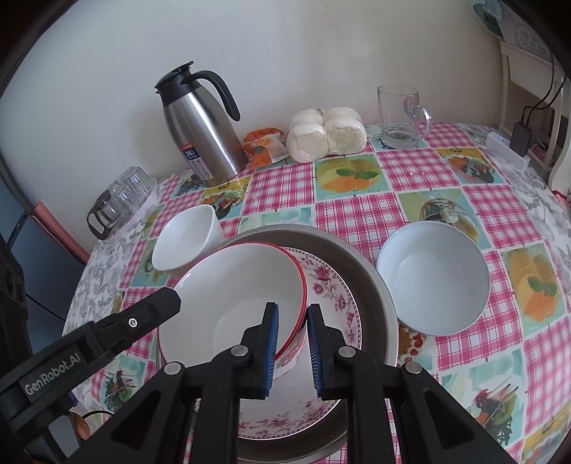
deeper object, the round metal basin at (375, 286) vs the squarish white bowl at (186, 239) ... the squarish white bowl
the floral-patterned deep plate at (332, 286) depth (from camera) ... 0.186 metres
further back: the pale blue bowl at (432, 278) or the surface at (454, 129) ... the surface at (454, 129)
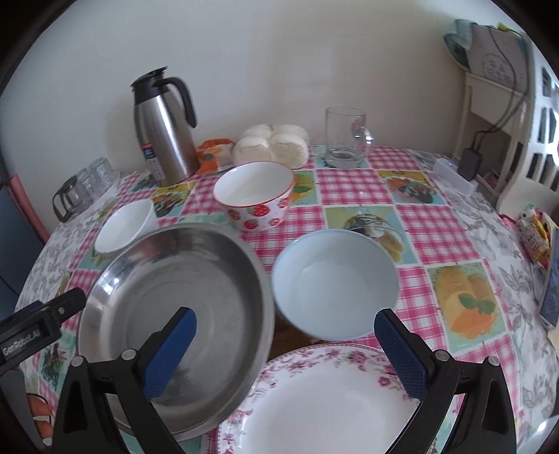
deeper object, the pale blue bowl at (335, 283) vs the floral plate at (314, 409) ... the pale blue bowl
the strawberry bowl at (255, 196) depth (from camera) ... 0.340 metres
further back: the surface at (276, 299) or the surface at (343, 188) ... the surface at (343, 188)
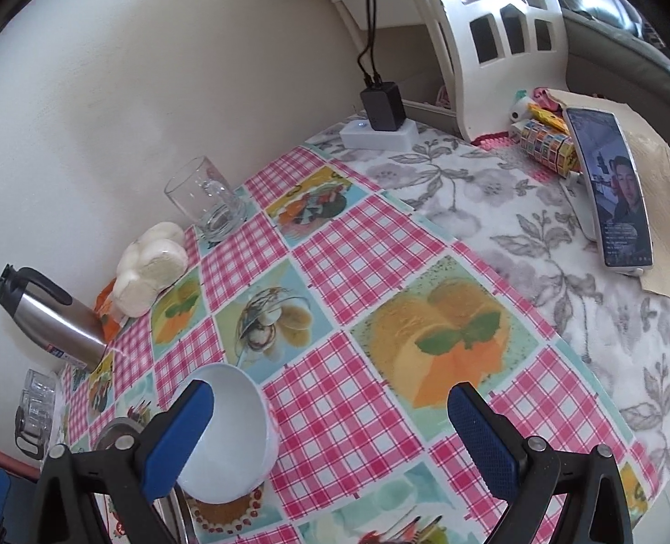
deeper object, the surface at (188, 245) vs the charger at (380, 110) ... the surface at (188, 245)
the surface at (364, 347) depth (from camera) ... 0.224 metres
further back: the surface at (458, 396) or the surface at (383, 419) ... the surface at (383, 419)
